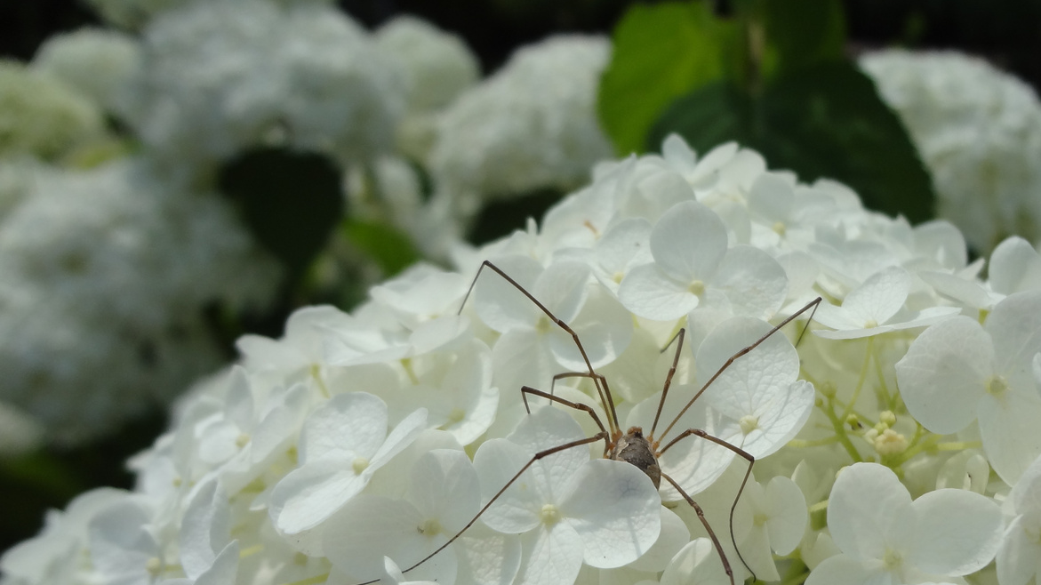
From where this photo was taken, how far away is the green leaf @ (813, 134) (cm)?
39.6 cm
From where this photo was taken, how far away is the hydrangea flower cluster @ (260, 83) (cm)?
51.1 cm
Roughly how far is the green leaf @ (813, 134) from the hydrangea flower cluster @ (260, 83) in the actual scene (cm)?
27.4 cm
